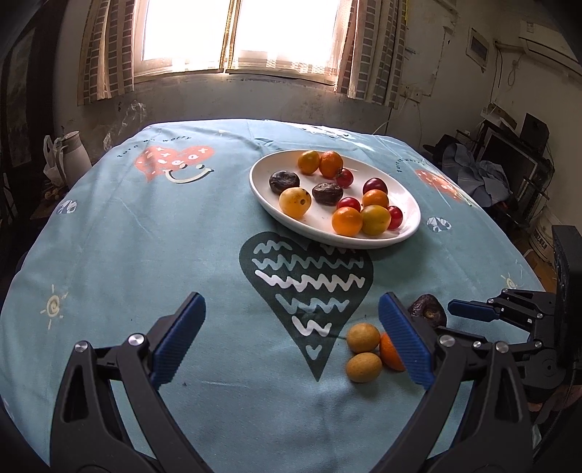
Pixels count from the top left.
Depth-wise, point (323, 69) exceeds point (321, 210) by 592 millimeters.
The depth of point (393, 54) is 728 millimeters.
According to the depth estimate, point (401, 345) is 82 millimeters from the camera.
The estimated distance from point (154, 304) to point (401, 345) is 187 millimeters.
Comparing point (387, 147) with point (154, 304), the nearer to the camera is point (154, 304).
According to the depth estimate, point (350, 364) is 142 millimeters from the camera.
